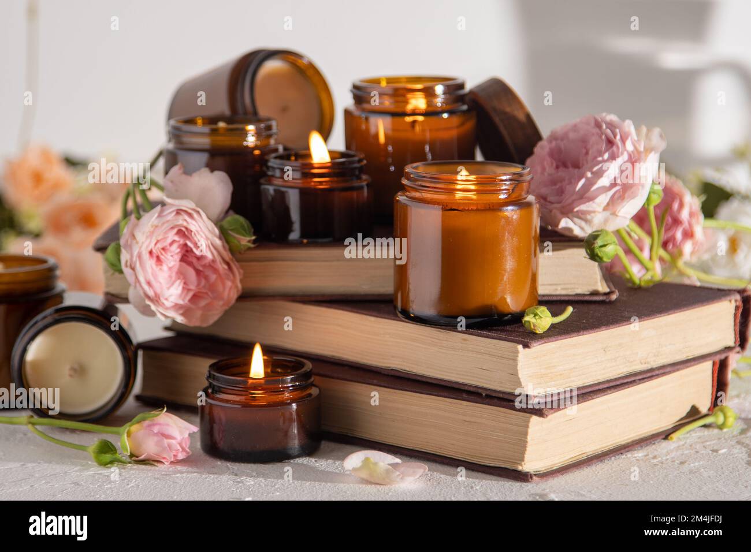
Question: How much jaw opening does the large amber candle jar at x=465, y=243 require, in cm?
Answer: 5.9 cm

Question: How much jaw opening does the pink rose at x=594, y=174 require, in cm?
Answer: 6.3 cm

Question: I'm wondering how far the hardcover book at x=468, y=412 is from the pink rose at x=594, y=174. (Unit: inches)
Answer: 4.7 in

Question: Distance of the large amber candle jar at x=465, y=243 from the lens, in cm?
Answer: 61.4 cm

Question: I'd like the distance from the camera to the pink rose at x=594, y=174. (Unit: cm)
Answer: 64.6 cm

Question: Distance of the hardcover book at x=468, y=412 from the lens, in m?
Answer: 0.619 m

